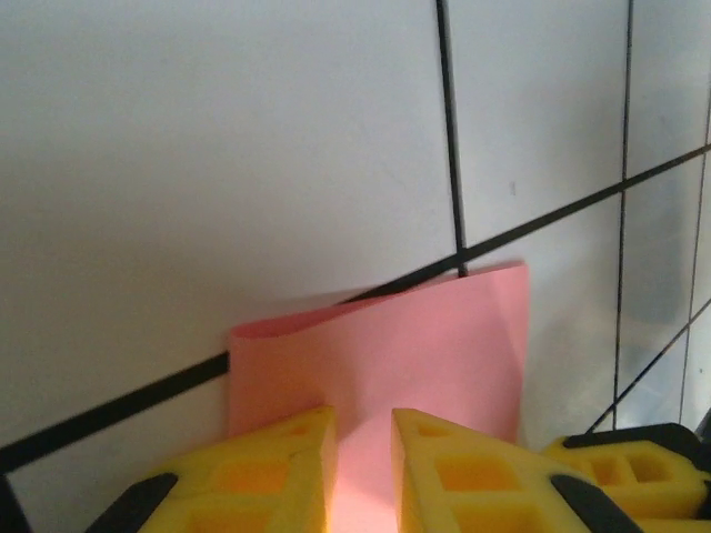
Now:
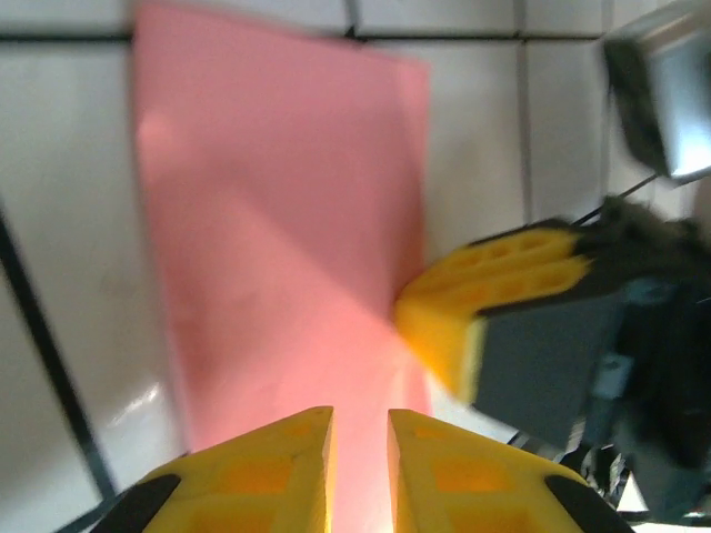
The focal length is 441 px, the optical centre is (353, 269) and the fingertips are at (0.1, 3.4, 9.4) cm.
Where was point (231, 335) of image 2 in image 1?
out of view
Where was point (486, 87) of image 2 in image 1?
[581, 252]
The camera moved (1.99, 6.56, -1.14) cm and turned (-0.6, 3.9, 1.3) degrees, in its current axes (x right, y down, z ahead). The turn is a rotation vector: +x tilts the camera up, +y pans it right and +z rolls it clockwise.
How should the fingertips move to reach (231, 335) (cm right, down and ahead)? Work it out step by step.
Same point in image 1: out of view, so can't triangulate
Depth by eye: about 11.9 cm
Right of the camera = (x - centre x) * depth / focal length = (231 - 353) * 11.9 / 441 = -3.3 cm
Down from the camera = (y - centre y) * depth / focal length = (335 - 269) * 11.9 / 441 = 1.8 cm
From the fingertips = (right, down, depth) - fingertips = (-3.3, 1.8, 11.9) - (0.1, 3.4, 9.4) = (-3.4, -1.6, 2.5) cm
Between the fingers? no
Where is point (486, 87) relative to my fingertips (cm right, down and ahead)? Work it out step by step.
Same point in image 1: (581, 252)
Lens distortion: small
Without the rotation = (581, 252) rotated by (0.6, -3.9, -1.3) degrees = (544, 243)
Disparity in y = 243 - 87 = 156 px
Pixels from centre = 243 - 269 = -26 px
Depth = (focal length * move down - pixels from centre * move ahead) / disparity = (441 * 6.56 - (-26) * (-1.14)) / 156 = (2892.96 - 29.64) / 156 = 2863.32 / 156 = 18.4 cm
Right of the camera = (x - centre x) * depth / focal length = (486 - 353) * 18.4 / 441 = 5.5 cm
Down from the camera = (y - centre y) * depth / focal length = (87 - 269) * 18.4 / 441 = -7.6 cm
From the fingertips = (right, down, depth) - fingertips = (5.5, -7.6, 18.4) - (0.1, 3.4, 9.4) = (5.4, -11.0, 9.0) cm
Between the fingers? no
